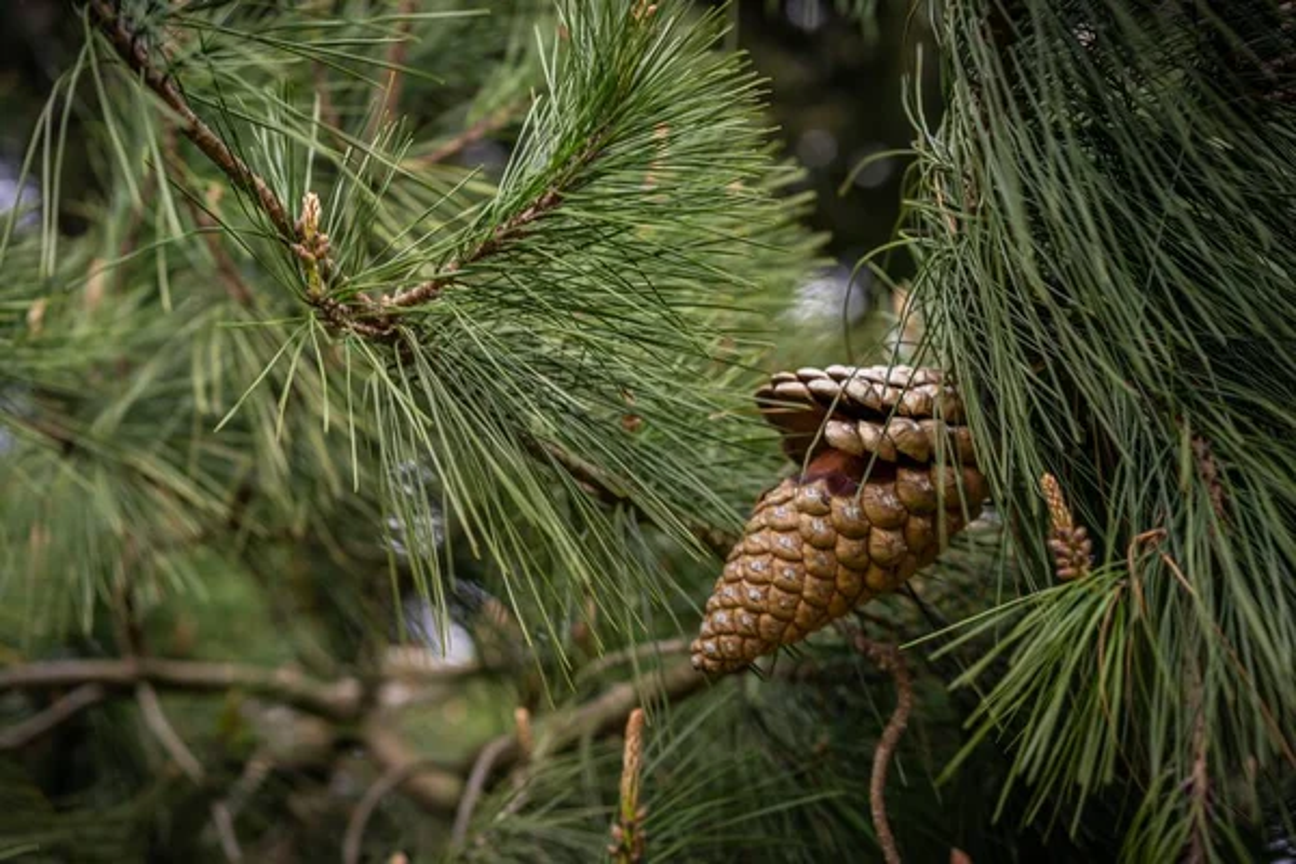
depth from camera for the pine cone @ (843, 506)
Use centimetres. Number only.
66.9
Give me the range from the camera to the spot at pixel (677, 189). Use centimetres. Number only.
70.1
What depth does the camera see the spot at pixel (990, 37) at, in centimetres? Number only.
65.5
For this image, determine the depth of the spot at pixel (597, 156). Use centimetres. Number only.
67.9
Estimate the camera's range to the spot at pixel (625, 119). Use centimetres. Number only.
67.4
